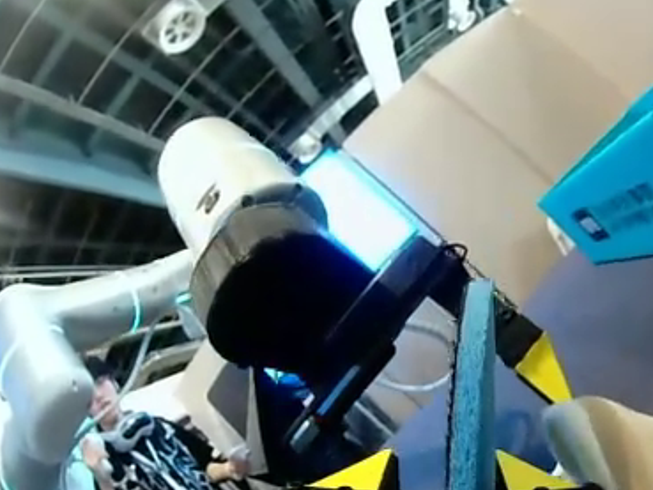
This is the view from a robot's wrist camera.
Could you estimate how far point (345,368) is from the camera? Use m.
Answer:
0.181 metres
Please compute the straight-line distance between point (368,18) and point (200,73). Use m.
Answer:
2.400 metres
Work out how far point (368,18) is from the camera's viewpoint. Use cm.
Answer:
453.3 centimetres
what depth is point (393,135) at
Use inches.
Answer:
79.5 inches
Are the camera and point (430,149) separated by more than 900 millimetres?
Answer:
yep
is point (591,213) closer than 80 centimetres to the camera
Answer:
yep
